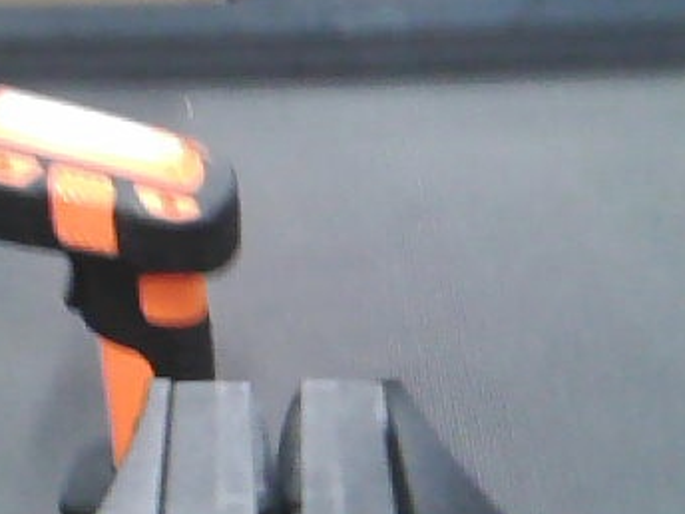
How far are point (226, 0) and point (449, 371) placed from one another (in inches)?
18.92

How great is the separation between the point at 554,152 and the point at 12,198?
50.3cm

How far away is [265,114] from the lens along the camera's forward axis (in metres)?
0.826

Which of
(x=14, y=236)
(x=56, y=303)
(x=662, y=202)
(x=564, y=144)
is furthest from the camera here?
(x=564, y=144)

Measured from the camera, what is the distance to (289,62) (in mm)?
898

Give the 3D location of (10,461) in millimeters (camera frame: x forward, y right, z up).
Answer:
(461, -154, -95)

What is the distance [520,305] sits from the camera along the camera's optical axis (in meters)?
0.570

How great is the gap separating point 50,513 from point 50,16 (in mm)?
568

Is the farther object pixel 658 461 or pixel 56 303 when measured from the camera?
pixel 56 303

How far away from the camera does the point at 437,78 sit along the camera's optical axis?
0.891 m

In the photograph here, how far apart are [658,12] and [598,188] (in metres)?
0.265

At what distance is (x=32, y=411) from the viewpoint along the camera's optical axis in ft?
1.616

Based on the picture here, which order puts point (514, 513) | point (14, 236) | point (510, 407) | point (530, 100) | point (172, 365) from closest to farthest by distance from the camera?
1. point (14, 236)
2. point (172, 365)
3. point (514, 513)
4. point (510, 407)
5. point (530, 100)

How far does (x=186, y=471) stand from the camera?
9.7 cm

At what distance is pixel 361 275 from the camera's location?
0.601 m

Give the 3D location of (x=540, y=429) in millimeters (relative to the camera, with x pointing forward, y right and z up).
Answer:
(480, 93, -80)

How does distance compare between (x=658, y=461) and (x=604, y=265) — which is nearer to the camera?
(x=658, y=461)

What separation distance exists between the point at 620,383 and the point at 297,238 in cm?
22.6

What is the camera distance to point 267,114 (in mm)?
826

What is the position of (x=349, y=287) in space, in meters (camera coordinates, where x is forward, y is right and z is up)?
(0.591, 0.005, -0.018)

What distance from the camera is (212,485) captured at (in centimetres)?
9.5

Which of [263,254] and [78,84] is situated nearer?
[263,254]

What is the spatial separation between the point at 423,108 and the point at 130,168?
0.514 metres
